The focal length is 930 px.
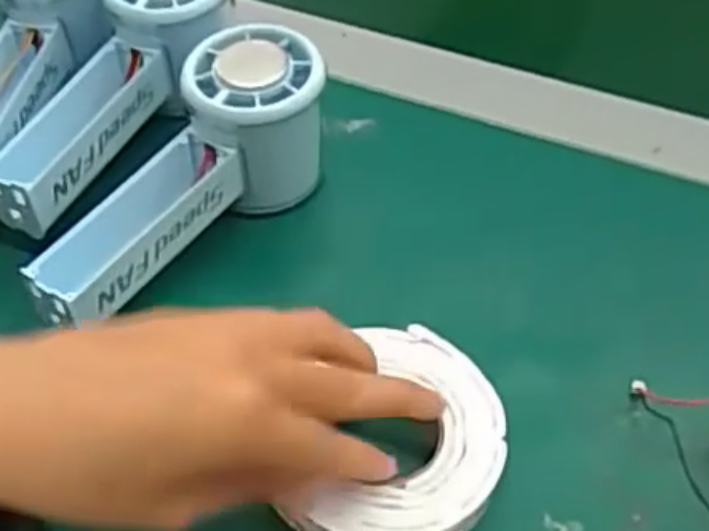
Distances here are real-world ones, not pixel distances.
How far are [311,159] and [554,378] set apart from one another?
13.4 cm

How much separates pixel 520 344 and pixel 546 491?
0.209 ft

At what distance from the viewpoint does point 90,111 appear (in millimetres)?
401

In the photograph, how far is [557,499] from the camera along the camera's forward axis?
0.33 meters

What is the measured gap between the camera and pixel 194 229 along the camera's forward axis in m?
0.38

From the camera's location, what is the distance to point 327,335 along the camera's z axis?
28.9cm

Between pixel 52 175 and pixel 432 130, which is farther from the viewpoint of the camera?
pixel 432 130

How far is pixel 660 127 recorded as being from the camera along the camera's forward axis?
445 mm

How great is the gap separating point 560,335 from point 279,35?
0.17m

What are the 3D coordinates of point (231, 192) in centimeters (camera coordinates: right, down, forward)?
(-5.2, -2.9, 39.0)

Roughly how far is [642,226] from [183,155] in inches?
7.63

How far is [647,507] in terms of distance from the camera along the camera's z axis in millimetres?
326

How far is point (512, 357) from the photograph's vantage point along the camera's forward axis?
0.37 meters

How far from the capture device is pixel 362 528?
299 mm

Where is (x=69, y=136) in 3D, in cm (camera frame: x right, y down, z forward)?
(-12.0, -5.4, 38.9)

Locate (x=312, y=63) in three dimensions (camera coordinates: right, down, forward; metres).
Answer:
(-0.018, -0.080, 0.389)

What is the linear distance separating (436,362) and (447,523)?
6.1cm

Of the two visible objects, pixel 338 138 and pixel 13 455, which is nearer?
pixel 13 455

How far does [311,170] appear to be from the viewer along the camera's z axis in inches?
15.97

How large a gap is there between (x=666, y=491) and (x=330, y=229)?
173 mm

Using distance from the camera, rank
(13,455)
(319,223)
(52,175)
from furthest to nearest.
(319,223) > (52,175) > (13,455)

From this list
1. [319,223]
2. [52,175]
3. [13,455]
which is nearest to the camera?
[13,455]
